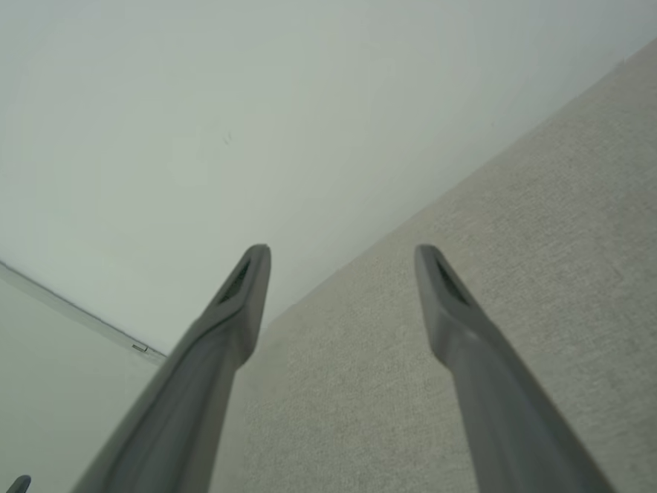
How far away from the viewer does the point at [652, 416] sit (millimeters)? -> 153 mm.
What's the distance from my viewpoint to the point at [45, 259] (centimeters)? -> 84.7 cm.
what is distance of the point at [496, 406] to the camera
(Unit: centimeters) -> 6.4 cm.
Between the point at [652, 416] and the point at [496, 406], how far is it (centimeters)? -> 15.2 cm.
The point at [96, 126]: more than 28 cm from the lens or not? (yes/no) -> Yes.
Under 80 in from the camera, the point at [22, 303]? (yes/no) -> Yes.
